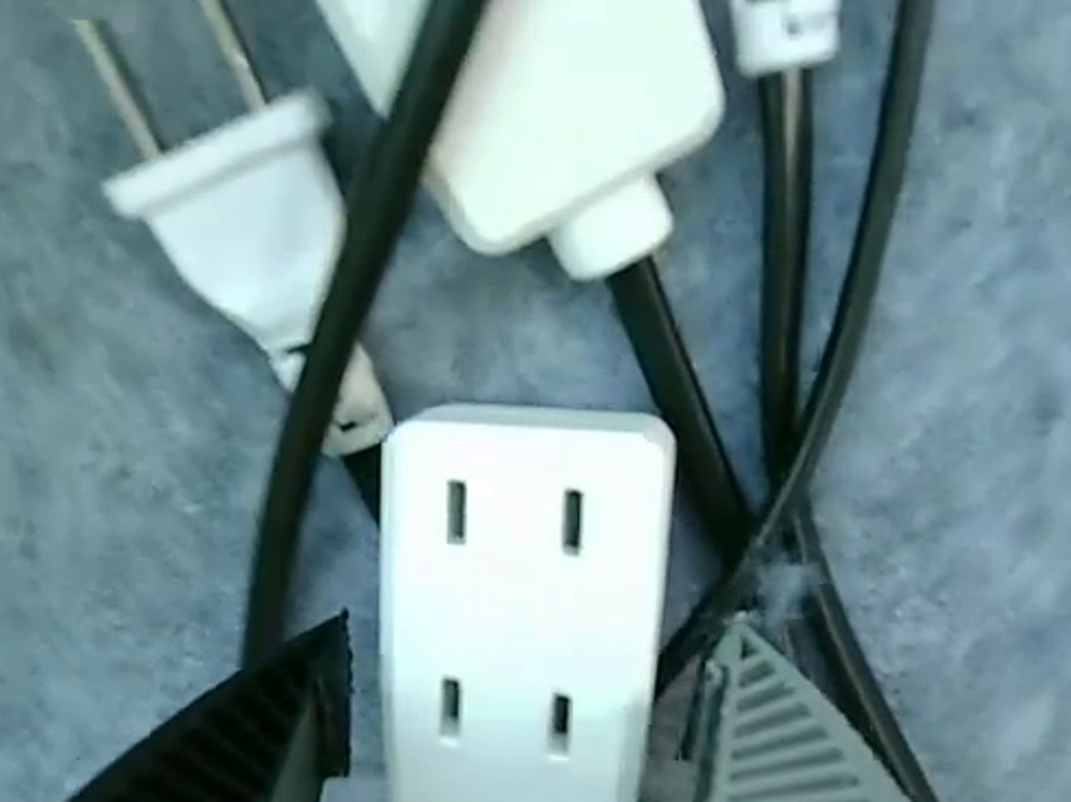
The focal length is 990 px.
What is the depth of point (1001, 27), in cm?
10.0
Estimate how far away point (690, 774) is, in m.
0.14
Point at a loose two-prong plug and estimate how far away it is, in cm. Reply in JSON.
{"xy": [230, 206], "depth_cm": 10.2}
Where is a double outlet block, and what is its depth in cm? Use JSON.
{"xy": [523, 622], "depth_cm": 11.0}
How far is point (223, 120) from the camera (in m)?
0.11
